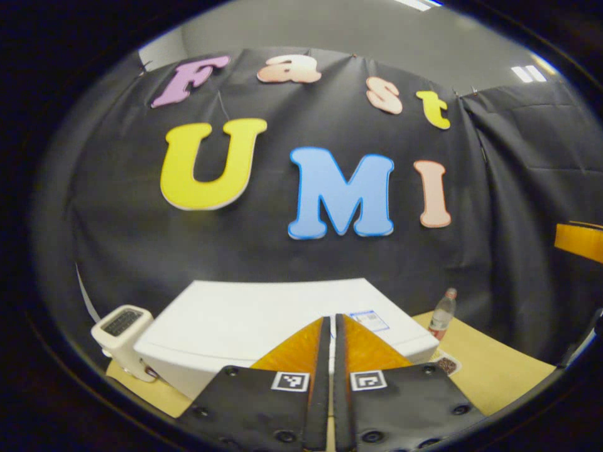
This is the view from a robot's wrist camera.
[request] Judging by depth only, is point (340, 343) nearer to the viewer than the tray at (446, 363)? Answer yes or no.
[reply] Yes
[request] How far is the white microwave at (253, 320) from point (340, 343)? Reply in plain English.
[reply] I'd say 224mm.
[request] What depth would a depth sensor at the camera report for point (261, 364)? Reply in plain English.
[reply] The camera is 81mm from point (261, 364).
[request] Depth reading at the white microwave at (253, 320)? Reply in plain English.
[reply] About 279mm.
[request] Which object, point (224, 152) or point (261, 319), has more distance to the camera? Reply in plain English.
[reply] It would be point (224, 152).
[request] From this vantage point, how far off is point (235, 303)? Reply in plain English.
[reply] Roughly 333mm from the viewpoint.
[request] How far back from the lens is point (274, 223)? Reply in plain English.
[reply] I'd say 578mm.
